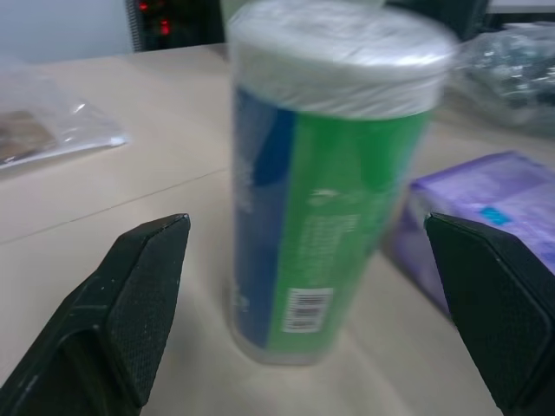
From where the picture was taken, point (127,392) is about 63 mm away.
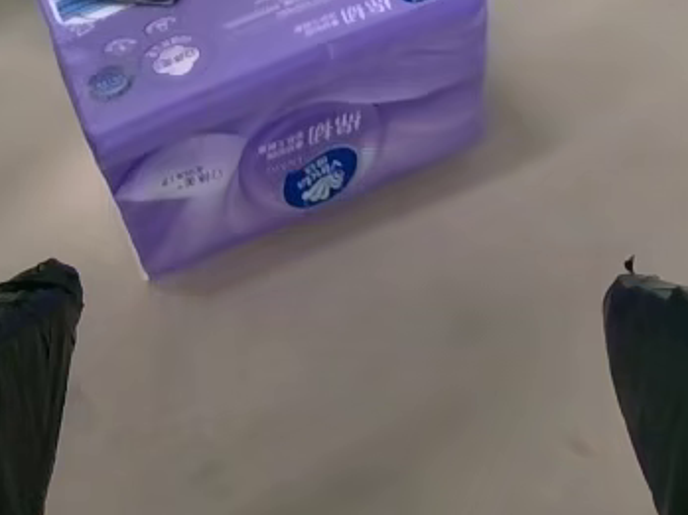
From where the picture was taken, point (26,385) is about 79 mm away.
